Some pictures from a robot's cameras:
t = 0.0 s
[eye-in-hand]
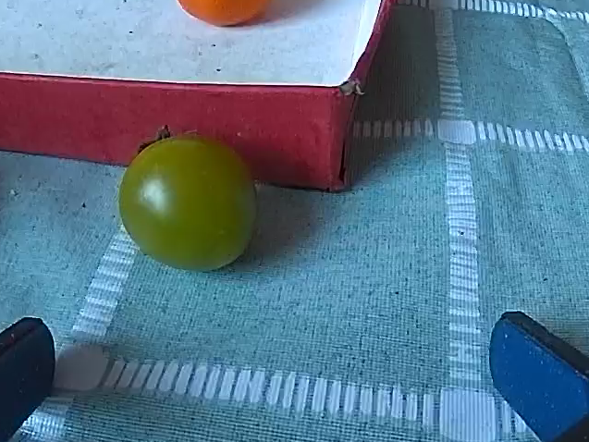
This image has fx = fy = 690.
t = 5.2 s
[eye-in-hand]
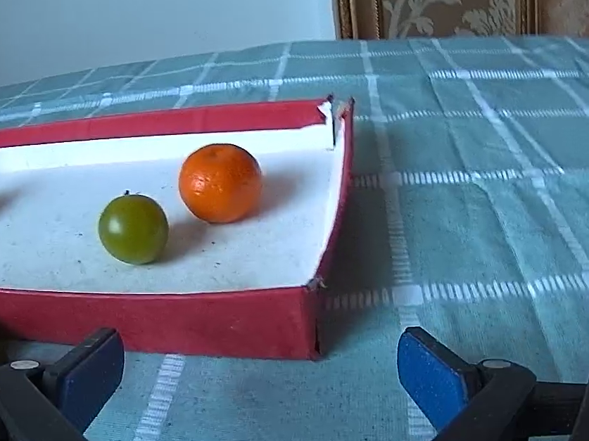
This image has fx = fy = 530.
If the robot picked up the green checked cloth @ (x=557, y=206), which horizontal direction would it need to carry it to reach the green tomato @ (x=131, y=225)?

left

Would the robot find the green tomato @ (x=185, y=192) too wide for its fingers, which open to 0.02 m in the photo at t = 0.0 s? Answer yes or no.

yes

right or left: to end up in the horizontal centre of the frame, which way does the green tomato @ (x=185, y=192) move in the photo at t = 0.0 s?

right

